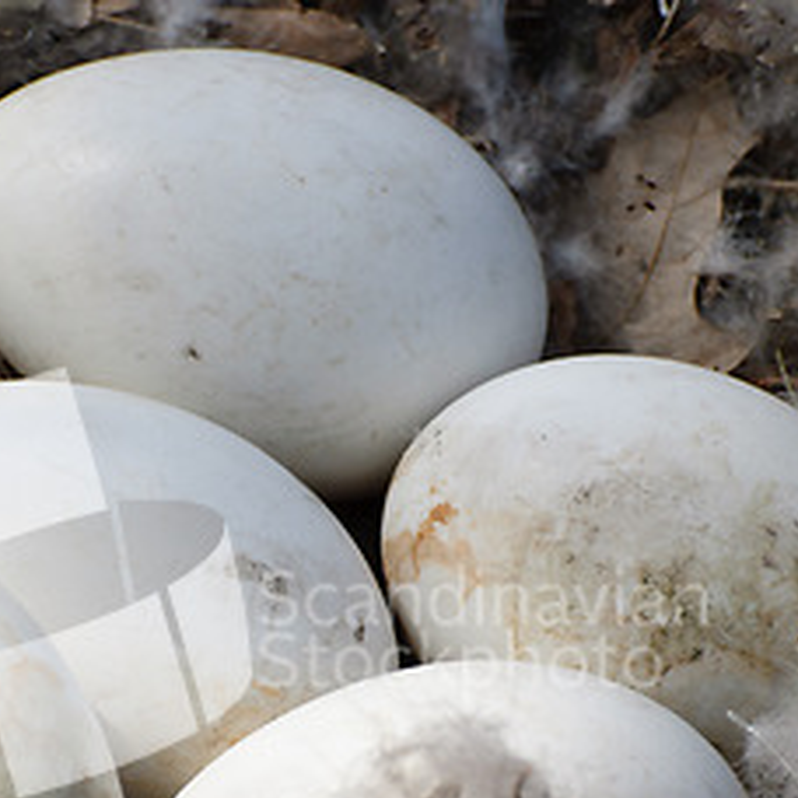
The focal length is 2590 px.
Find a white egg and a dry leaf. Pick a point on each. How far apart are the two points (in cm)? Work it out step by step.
White egg: at (246, 246), depth ≈ 35.4 cm
Dry leaf: at (670, 225), depth ≈ 39.7 cm
Offset in the image plane ≈ 6.5 cm
Depth offset = 39.7 − 35.4 = 4.3 cm
Distance = √(offset in the image plane² + depth offset²) = √(6.5² + 4.3²) = 7.8 cm
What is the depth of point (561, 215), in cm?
40.6
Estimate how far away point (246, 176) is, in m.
0.36
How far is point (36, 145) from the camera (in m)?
0.36
